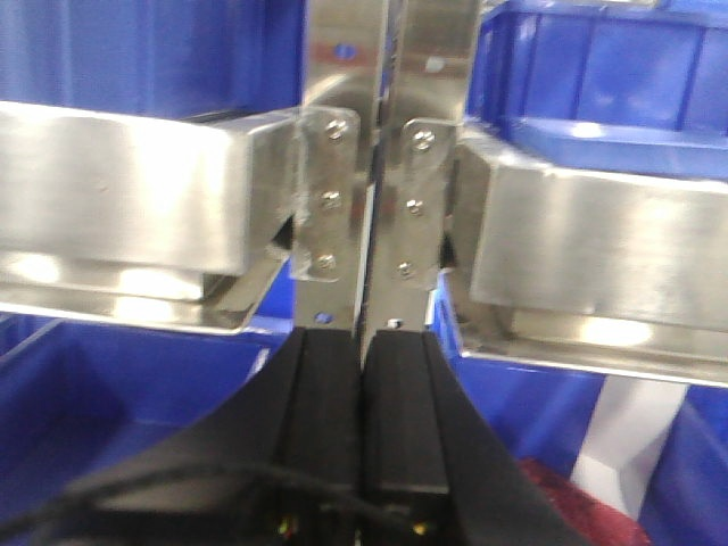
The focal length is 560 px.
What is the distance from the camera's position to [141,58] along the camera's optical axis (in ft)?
1.328

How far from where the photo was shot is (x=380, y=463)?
0.075m

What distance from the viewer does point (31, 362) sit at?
0.834 metres

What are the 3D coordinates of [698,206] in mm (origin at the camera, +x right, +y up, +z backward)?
(150, 18, -245)

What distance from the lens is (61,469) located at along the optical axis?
2.684 ft

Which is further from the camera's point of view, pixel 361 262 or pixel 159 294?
pixel 361 262

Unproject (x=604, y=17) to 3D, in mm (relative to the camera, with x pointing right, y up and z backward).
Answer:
(309, 279, -689)

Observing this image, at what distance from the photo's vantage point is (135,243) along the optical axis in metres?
0.246

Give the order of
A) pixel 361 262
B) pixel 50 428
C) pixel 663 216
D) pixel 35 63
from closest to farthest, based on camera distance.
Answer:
pixel 663 216, pixel 35 63, pixel 361 262, pixel 50 428

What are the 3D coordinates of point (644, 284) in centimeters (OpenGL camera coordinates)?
(13.1, -1.7, -25.3)

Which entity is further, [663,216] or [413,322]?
[413,322]

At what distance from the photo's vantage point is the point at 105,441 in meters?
0.885

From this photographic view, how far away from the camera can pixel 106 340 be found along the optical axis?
88.7 centimetres

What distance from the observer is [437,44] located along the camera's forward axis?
361mm

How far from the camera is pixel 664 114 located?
71.1 cm

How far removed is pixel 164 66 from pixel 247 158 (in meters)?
0.248

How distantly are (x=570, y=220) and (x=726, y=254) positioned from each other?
0.070 meters

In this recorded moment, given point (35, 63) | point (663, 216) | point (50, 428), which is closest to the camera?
point (663, 216)

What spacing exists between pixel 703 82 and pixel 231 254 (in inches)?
26.99

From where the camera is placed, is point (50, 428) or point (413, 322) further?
point (50, 428)

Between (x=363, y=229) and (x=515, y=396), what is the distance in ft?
1.933

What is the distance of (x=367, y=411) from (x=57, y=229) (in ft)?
0.679

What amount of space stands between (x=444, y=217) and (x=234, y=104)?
366mm
